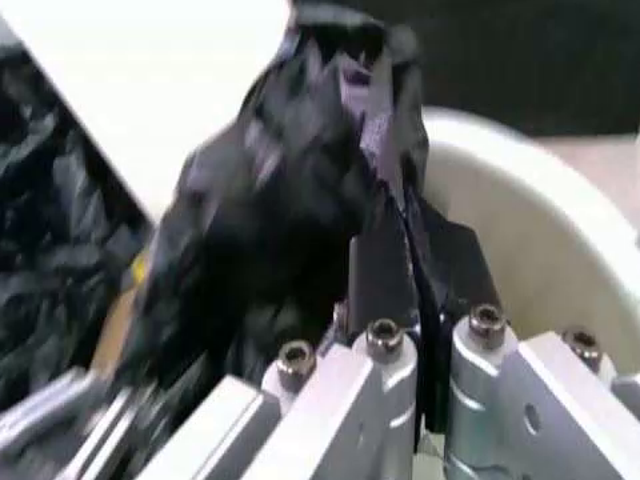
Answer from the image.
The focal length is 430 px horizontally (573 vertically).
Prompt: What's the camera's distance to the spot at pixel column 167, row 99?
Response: 611 mm

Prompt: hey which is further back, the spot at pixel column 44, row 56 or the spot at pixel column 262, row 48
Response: the spot at pixel column 44, row 56

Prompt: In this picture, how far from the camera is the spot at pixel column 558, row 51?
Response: 350 mm

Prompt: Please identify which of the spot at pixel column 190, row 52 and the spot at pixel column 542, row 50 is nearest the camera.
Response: the spot at pixel column 542, row 50

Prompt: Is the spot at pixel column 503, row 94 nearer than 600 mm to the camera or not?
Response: yes

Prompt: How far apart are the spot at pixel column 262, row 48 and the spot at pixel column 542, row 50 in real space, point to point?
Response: 302 mm

